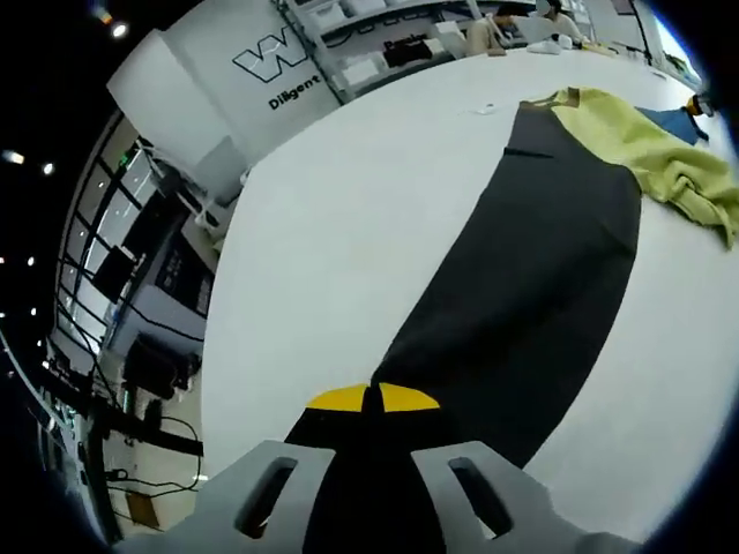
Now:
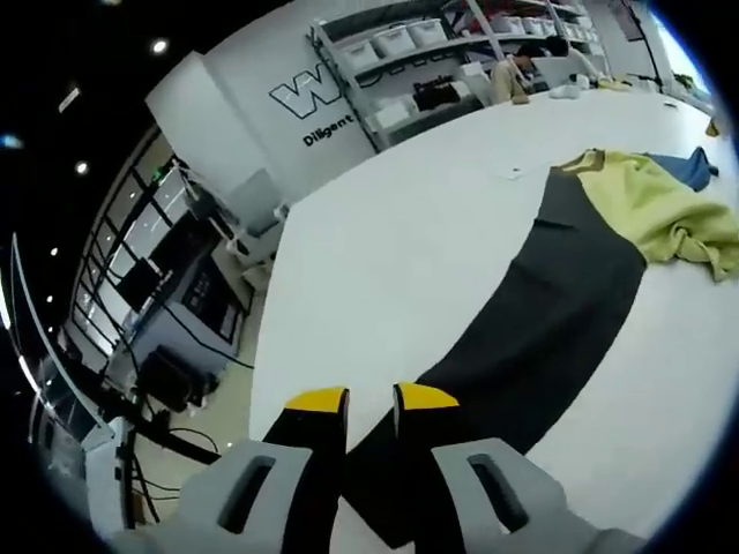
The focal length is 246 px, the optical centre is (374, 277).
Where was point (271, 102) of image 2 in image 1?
[235, 68]
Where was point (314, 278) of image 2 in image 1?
[265, 235]
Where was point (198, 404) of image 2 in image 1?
[184, 387]
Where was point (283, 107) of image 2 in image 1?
[247, 73]
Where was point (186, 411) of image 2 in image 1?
[174, 397]
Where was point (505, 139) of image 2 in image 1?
[478, 82]
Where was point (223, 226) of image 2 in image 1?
[191, 200]
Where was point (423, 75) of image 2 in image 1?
[394, 34]
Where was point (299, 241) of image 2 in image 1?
[255, 200]
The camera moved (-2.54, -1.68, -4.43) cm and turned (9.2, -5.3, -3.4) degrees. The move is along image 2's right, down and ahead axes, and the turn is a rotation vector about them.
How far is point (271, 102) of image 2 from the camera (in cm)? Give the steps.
Match in image 1: (235, 68)
Lens distortion: too large to triangulate
Estimated depth ≈ 175.5 cm
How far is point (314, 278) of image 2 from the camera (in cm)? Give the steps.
Match in image 1: (265, 235)
Lens distortion: too large to triangulate
Estimated depth ≈ 37.7 cm
